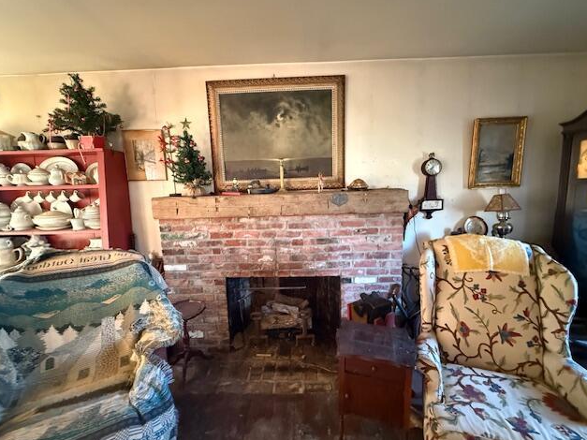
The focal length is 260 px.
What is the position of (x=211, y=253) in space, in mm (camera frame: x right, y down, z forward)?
(-691, 279, 2162)

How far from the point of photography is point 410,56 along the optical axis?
2061 mm

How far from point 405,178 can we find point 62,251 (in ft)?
8.22

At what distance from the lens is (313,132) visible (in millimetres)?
2167

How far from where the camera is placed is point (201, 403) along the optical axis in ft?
5.51

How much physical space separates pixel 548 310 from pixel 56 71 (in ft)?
12.5

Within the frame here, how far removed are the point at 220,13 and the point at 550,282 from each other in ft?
7.44

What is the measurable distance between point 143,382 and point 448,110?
2745 millimetres

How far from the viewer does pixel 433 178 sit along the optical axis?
215 centimetres

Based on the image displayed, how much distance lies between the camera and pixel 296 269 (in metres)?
2.16

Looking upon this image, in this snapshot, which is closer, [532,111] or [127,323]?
[127,323]

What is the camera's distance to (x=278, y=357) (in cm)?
209

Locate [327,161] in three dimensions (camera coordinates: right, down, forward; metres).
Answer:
(0.29, -0.50, 2.20)

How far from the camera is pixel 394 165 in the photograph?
2210 millimetres

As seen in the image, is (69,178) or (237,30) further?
(69,178)

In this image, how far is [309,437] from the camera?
1420mm

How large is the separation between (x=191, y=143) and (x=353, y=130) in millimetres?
1349

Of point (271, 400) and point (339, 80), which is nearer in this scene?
point (271, 400)

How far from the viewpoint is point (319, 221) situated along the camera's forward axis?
6.89ft

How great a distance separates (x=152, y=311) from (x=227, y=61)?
191 cm

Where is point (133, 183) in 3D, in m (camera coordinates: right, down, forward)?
(-1.43, -0.33, 2.31)
